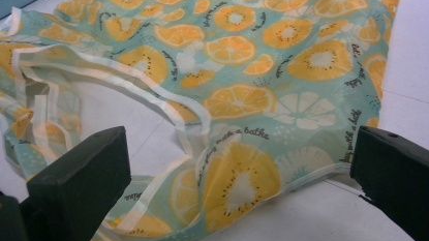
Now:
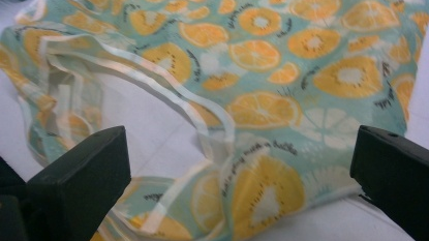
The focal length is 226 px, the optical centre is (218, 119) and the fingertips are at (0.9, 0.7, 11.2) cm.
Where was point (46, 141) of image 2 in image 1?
[18, 148]
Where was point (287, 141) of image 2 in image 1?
[259, 126]
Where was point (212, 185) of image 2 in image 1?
[189, 178]
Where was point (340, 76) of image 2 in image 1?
[312, 60]
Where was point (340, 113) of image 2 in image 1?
[313, 96]
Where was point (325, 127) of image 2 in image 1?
[298, 111]
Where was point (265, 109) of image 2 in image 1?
[241, 100]
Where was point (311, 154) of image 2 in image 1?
[283, 137]
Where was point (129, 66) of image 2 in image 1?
[107, 72]
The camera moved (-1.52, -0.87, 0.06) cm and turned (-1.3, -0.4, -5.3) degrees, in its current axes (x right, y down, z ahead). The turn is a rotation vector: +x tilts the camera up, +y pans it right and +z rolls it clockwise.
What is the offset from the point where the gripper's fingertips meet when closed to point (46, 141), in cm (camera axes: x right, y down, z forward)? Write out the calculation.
Match in image 1: (18, 148)
Lens distortion: small
Corrected for the turn = (18, 148) rotated by (1.3, 0.4, 5.3) degrees = (20, 124)
Disparity in x = 20 - 46 = -26 px
Pixels from centre = 20 - 218 = -198 px
Depth = (focal length · move right - pixels from centre · move ahead) / disparity = (226 · (-1.52) - (-198) · 0.06) / (-26) = (-343.52 - (-11.88)) / (-26) = -331.64 / (-26) = 12.8 cm
Right of the camera ≈ -9.9 cm
Down from the camera ≈ 1.2 cm
From the fingertips = (right, down, depth) - fingertips = (-9.9, 1.2, 12.8) - (0.9, 0.7, 11.2) = (-10.8, 0.5, 1.6) cm
Is that point where the fingertips would close? no
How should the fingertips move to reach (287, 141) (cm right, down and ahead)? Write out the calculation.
Match in image 1: (259, 126)
Lens distortion: small
Corrected for the turn = (259, 126) rotated by (1.3, 0.4, 5.3) degrees = (260, 125)
Disparity in x = 260 - 287 = -27 px
Pixels from centre = 260 - 218 = 42 px
Depth = (focal length · move right - pixels from centre · move ahead) / disparity = (226 · (-1.52) - 42 · 0.06) / (-27) = (-343.52 - 2.52) / (-27) = -346.04 / (-27) = 12.8 cm
Right of the camera = (x - centre x) · depth / focal length = (287 - 218) · 12.8 / 226 = 3.9 cm
Down from the camera = (y - centre y) · depth / focal length = (141 - 119) · 12.8 / 226 = 1.2 cm
From the fingertips = (right, down, depth) - fingertips = (3.9, 1.2, 12.8) - (0.9, 0.7, 11.2) = (3.0, 0.5, 1.6) cm
Is that point where the fingertips would close? maybe
